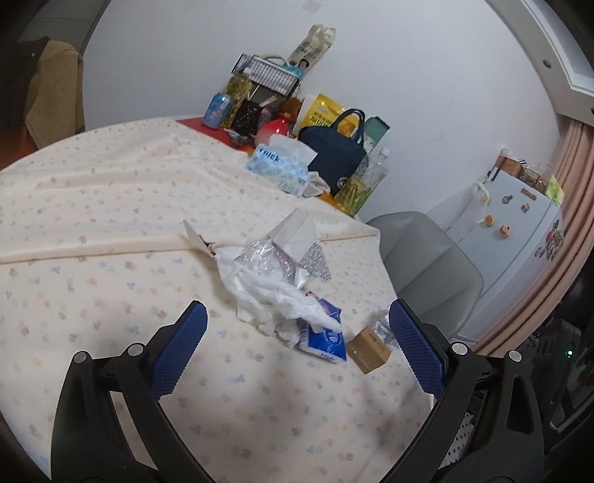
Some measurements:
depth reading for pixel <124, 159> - 25 centimeters.
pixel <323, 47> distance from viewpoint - 66 centimeters.
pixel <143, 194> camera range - 24 centimeters.
